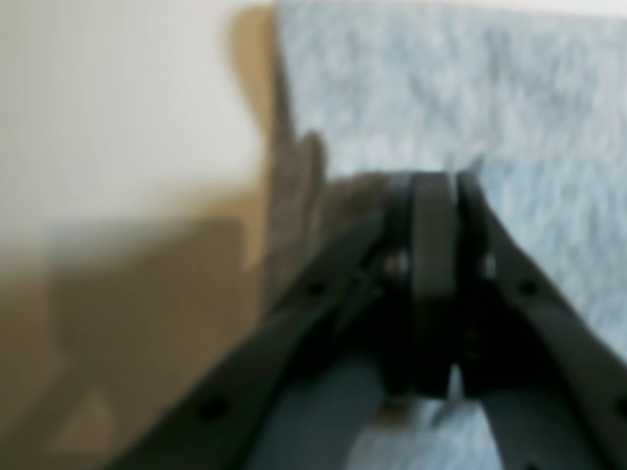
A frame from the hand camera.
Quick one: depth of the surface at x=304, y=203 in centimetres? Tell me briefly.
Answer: The surface at x=304, y=203 sits about 14.1 cm away.
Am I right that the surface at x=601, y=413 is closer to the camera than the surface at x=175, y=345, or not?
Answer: yes
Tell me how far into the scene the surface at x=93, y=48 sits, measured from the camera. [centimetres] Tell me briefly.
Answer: Somewhere near 13.4 cm.
